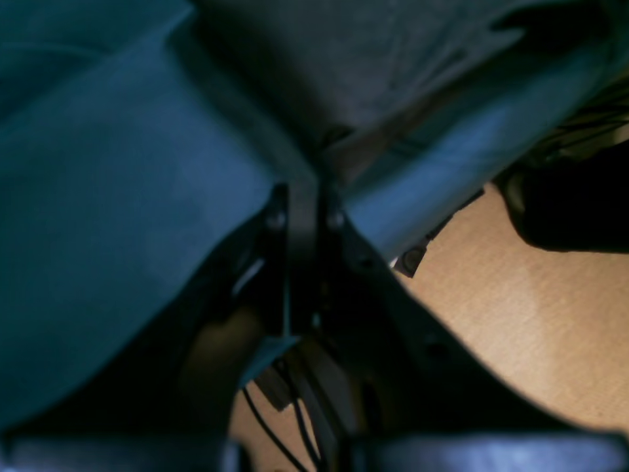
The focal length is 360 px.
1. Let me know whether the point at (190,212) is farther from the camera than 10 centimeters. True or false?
True.
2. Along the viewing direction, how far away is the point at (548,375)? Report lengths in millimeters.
Around 1042 millimeters.
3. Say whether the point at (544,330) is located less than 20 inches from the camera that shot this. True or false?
False.
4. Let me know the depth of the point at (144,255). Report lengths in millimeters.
Around 177 millimeters.
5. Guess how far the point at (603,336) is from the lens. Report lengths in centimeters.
Around 107.6 centimeters.
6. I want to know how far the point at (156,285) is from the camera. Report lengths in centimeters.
Around 18.0 centimeters.
